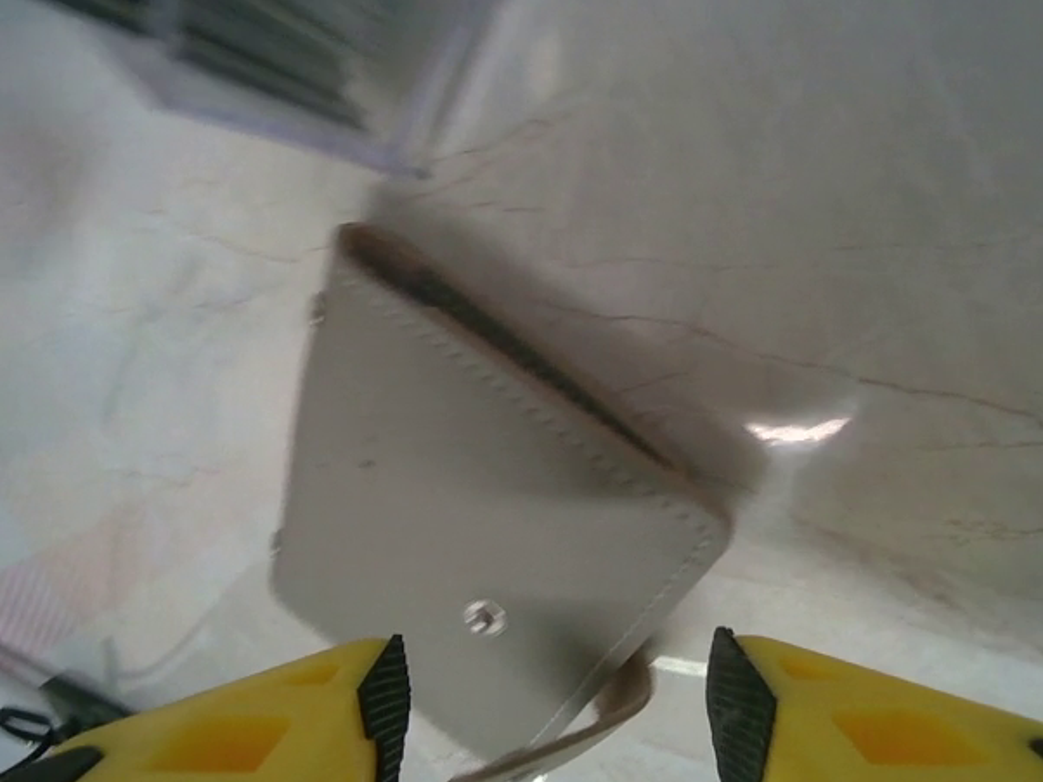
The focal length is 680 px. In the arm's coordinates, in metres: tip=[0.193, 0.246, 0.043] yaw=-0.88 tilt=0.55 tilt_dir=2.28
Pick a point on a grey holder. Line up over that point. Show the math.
Grey holder: at (485, 517)
Spot straight below the gripper: (629, 577)
Gap right in the picture ≈ -0.027 m
Gap up in the picture ≈ 0.004 m
Picture right, in the arm's axes = (cos(yaw), sin(yaw)) = (cos(-0.88), sin(-0.88)) = (0.637, -0.771)
Picture up, in the arm's axes = (-sin(yaw), cos(yaw)) = (0.771, 0.637)
Move = gap right × picture right + gap up × picture up = -0.027 × (0.637, -0.771) + 0.004 × (0.771, 0.637) = (-0.014, 0.023) m
Target = tip + move = (0.193, 0.246) + (-0.014, 0.023) = (0.179, 0.269) m
Length of the move = √((-0.014)² + 0.023²) = 0.027 m
Already lined up (within 0.02 m)? 0.027 ≥ 0.02, so no
